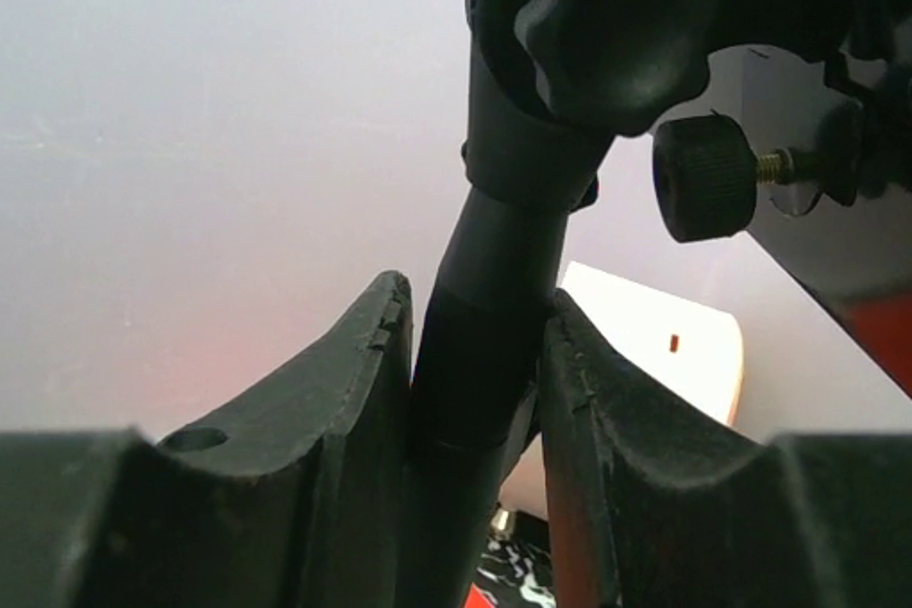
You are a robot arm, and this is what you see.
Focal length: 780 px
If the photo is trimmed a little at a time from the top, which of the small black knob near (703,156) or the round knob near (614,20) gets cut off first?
the round knob
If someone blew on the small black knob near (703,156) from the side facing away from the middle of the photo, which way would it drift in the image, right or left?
left
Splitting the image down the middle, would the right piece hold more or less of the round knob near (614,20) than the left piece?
more
